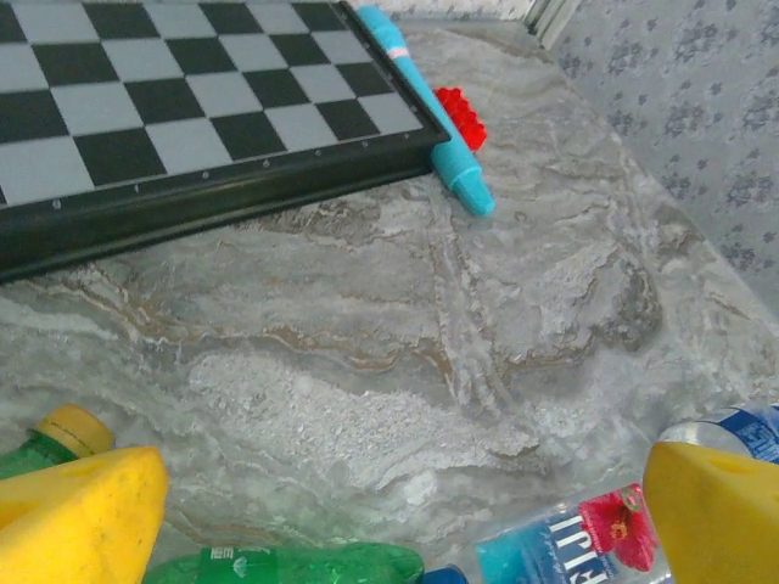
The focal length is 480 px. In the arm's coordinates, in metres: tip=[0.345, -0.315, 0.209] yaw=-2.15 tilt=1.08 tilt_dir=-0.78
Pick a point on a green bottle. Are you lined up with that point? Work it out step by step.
Green bottle: at (292, 567)
Going straight down, the gripper lands at: (285, 548)
Error right in the picture ≈ 0.003 m
Error up in the picture ≈ -0.008 m
Picture right, in the arm's axes = (cos(yaw), sin(yaw)) = (cos(-2.15), sin(-2.15)) = (-0.547, -0.837)
Picture up, in the arm's axes = (-sin(yaw), cos(yaw)) = (0.837, -0.547)
Move = error right × picture right + error up × picture up = 0.003 × (-0.547, -0.837) + (-0.008) × (0.837, -0.547) = (-0.008, 0.002) m
Goal = tip + move = (0.345, -0.315) + (-0.008, 0.002) = (0.337, -0.313) m
Distance to move = √((-0.008)² + 0.002²) = 0.008 m
Lined up (within 0.02 m)? 0.008 < 0.02, so yes
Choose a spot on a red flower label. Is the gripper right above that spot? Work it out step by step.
Red flower label: at (621, 528)
Going straight down, the gripper lands at: (285, 548)
Error right in the picture ≈ 0.174 m
Error up in the picture ≈ 0.016 m
Picture right, in the arm's axes = (cos(yaw), sin(yaw)) = (cos(-2.15), sin(-2.15)) = (-0.547, -0.837)
Picture up, in the arm's axes = (-sin(yaw), cos(yaw)) = (0.837, -0.547)
Move = error right × picture right + error up × picture up = 0.174 × (-0.547, -0.837) + 0.016 × (0.837, -0.547) = (-0.082, -0.154) m
Goal = tip + move = (0.345, -0.315) + (-0.082, -0.154) = (0.263, -0.469) m
Distance to move = √((-0.082)² + (-0.154)²) = 0.174 m
Lined up (within 0.02 m)? 0.174 ≥ 0.02, so no
